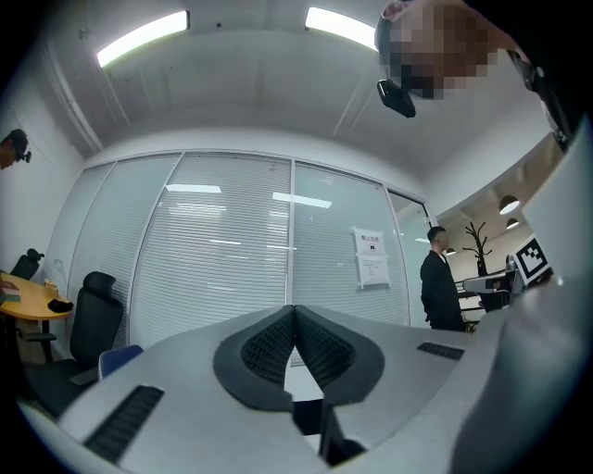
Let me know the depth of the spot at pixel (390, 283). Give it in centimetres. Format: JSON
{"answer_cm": 95.0}

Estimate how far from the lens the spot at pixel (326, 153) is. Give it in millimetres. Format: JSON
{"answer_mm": 1282}

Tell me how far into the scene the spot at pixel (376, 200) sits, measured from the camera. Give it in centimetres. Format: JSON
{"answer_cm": 122.2}

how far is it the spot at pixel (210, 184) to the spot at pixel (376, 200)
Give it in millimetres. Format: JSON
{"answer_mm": 1460}

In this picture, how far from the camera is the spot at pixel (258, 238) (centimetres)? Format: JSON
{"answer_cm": 85.2}

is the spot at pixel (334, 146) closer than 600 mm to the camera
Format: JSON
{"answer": false}

